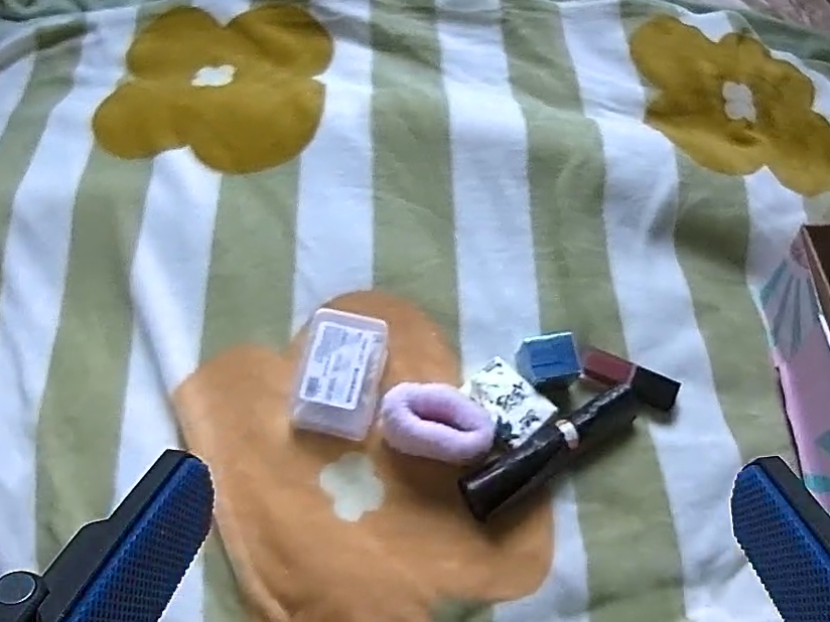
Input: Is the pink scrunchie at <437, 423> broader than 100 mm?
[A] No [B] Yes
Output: A
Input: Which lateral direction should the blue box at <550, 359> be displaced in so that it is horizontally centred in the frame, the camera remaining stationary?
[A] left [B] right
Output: A
